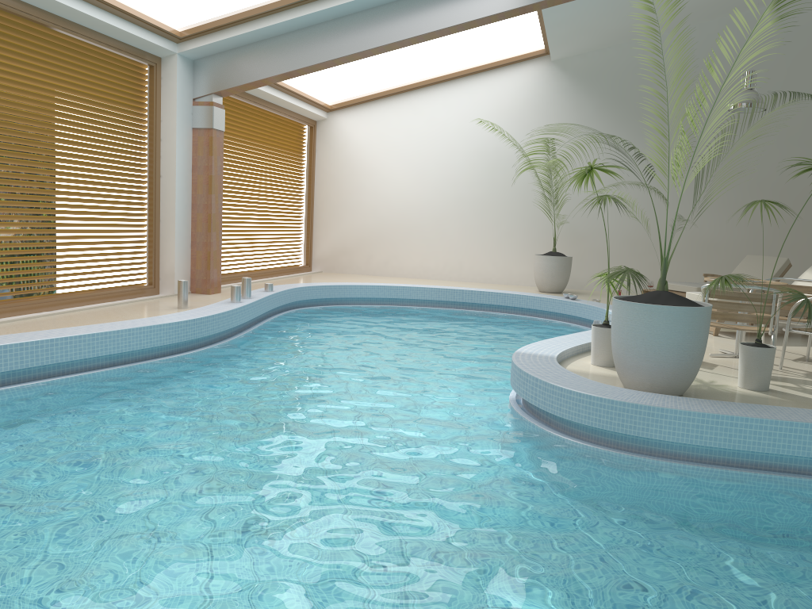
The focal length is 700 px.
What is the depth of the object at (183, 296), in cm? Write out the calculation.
Edge pixels: (183, 279), (182, 308)
True size: about 33.1 cm
Apparent size = sqrt((183 - 182)^2 + (308 - 279)^2) = 29 px
Distance from the camera = focal length * true size / apparent size = 700 * 33.1 / 29 = 799.0 cm
